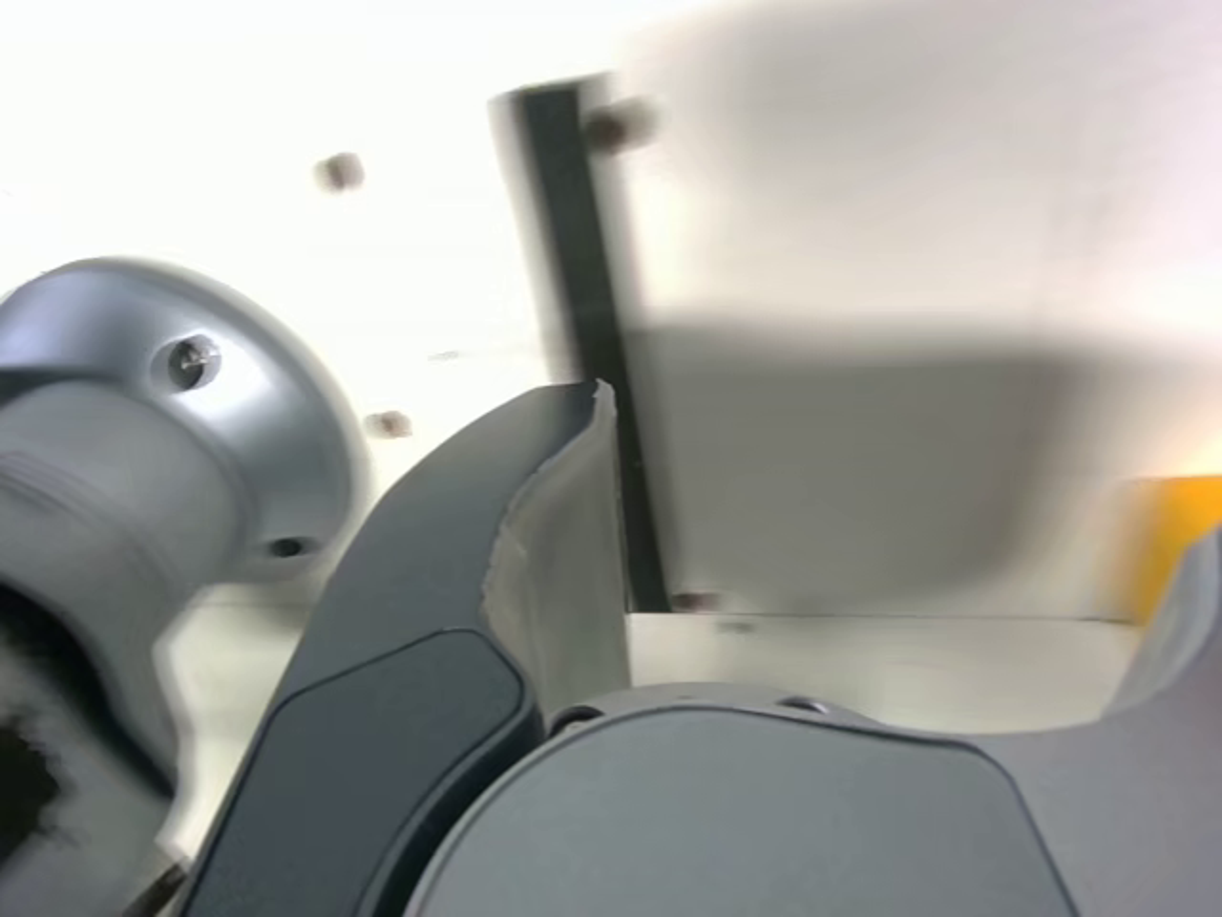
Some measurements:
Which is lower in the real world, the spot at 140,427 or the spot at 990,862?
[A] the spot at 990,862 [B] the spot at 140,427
B
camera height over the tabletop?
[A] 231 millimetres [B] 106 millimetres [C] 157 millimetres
C
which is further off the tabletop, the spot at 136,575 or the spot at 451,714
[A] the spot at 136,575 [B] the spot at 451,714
B
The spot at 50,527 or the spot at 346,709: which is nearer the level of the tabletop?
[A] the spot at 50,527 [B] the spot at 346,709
A
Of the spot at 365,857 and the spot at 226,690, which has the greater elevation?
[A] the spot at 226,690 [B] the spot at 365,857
B
